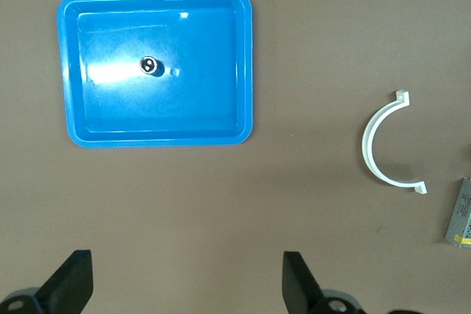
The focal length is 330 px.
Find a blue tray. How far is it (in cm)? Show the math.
Location: (159, 133)
Endpoints: (62, 71), (252, 66)
Size in the image = sqrt((252 - 62)**2 + (71 - 66)**2) = 190 px
Physical size ~ 33.7 cm
Distance = focal length * physical size / size in the image = 330 * 33.7 / 190 = 58.5 cm
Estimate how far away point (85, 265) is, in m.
0.14
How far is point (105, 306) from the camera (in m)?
0.67
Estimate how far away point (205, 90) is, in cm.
59.5
